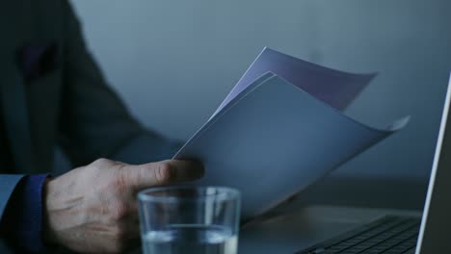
| length (the glass rim near (170,199)) | 8.8 cm. |
| lens-to-glass rim near (170,199) distance | 90.4 cm. |
